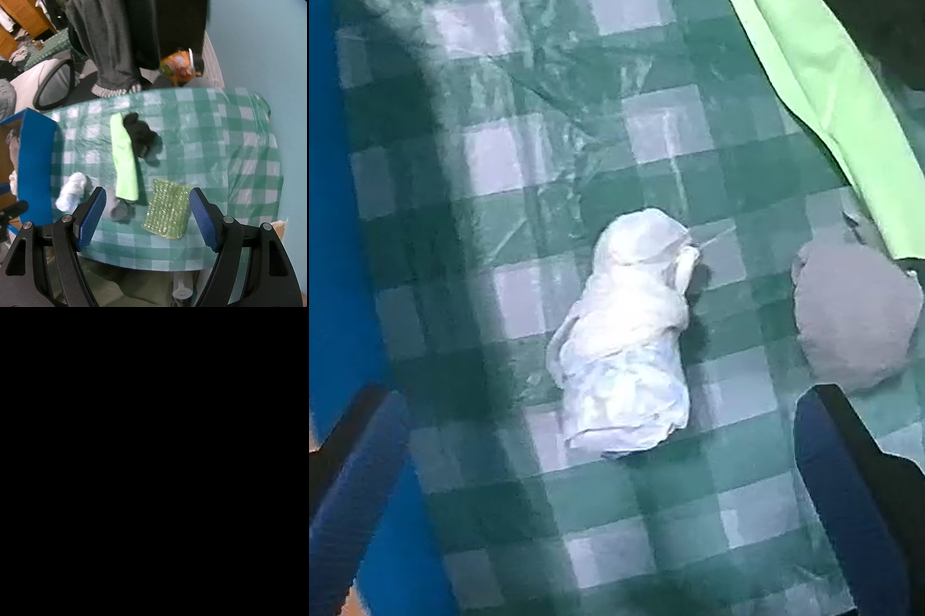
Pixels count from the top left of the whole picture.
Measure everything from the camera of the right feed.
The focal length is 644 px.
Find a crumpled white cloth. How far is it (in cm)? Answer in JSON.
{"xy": [628, 339], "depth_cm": 21.9}
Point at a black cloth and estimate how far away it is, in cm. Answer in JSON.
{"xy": [875, 3], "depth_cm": 25.5}
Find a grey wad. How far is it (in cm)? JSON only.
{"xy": [854, 318], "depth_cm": 23.4}
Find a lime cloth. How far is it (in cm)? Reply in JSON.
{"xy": [822, 87], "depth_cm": 26.9}
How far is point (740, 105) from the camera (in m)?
0.277
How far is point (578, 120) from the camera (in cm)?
27.0
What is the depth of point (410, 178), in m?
0.262
